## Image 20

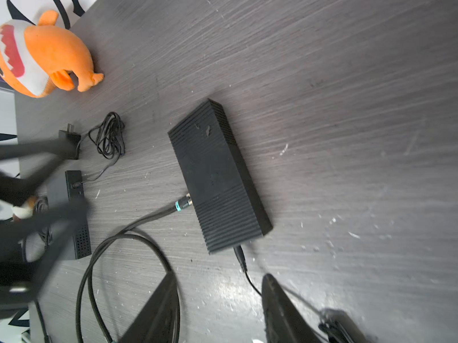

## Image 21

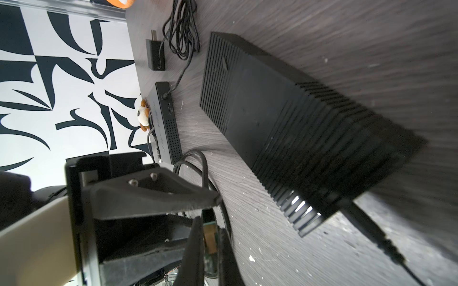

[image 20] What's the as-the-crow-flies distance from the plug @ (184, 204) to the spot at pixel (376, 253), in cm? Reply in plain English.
From the plug @ (184, 204) to the spot at pixel (376, 253) it is 18.7 centimetres.

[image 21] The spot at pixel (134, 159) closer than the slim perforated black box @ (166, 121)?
Yes

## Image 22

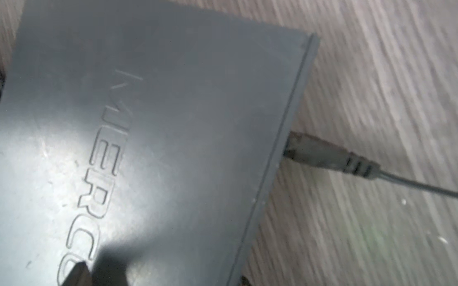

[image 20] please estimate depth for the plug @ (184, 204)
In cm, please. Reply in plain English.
The z-distance from the camera to the plug @ (184, 204) is 23.0 centimetres.

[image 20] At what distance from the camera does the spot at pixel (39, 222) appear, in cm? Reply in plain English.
Relative to the camera, the spot at pixel (39, 222) sits at a depth of 11.4 centimetres.

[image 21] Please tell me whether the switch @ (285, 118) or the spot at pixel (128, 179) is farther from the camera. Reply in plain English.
For the switch @ (285, 118) versus the spot at pixel (128, 179), the deeper object is the spot at pixel (128, 179).

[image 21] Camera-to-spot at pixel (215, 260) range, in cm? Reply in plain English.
Along the camera's viewing axis, the spot at pixel (215, 260) is 8.0 centimetres out.

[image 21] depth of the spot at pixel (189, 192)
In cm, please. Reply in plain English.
The spot at pixel (189, 192) appears at a camera distance of 12.1 centimetres.

